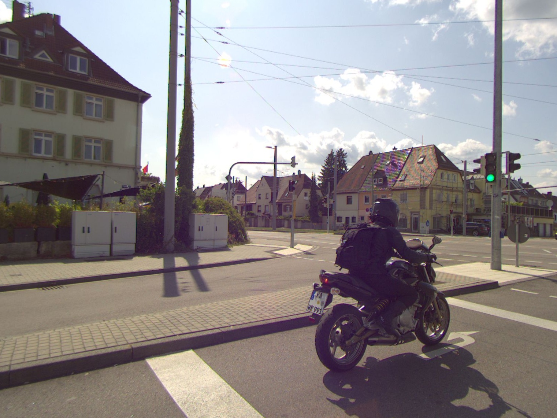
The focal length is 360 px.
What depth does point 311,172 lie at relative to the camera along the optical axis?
67.3m

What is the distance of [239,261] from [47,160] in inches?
770

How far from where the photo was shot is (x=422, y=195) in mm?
51281

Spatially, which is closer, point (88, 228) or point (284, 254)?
point (88, 228)

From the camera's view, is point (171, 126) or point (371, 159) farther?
point (371, 159)

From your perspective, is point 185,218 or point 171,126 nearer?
point 171,126

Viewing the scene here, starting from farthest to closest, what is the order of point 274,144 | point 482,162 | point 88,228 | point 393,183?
point 393,183
point 274,144
point 88,228
point 482,162

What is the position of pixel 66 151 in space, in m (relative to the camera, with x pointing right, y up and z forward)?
(-14.88, 3.87, 24.52)

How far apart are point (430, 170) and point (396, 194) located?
5.78m

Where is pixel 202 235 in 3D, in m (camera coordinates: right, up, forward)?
(-3.26, -1.07, 15.29)

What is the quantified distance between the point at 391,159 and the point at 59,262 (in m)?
55.9

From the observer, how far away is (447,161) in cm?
5497

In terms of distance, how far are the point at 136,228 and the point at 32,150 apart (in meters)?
15.7

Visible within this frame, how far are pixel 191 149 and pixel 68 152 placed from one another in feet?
43.5

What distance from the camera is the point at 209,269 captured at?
9.90 metres

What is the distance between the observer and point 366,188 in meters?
58.8

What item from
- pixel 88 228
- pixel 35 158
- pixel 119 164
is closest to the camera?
pixel 88 228

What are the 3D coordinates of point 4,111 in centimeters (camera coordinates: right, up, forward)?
(-1771, 606, 2244)

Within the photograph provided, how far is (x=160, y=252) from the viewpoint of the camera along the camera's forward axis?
12.8 m

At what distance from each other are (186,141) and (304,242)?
299 inches

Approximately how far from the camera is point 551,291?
7314 millimetres

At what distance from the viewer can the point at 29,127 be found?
2322 cm

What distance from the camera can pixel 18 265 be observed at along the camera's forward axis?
30.8ft
